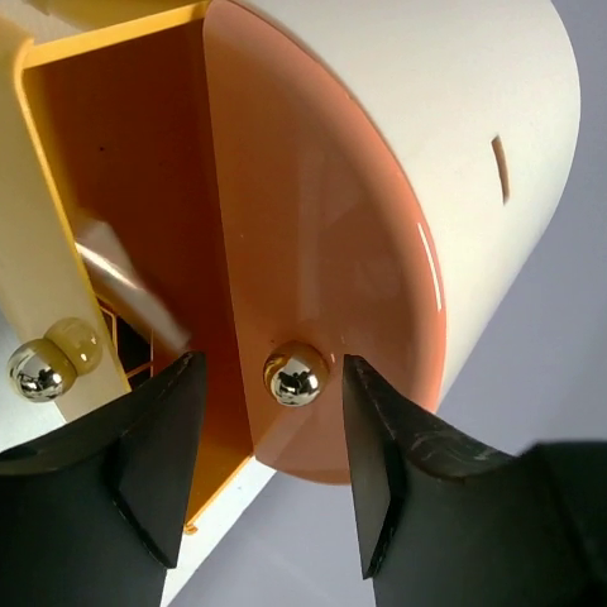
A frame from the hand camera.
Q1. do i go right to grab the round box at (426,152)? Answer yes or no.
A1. yes

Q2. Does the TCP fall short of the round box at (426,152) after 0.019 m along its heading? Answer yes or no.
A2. yes

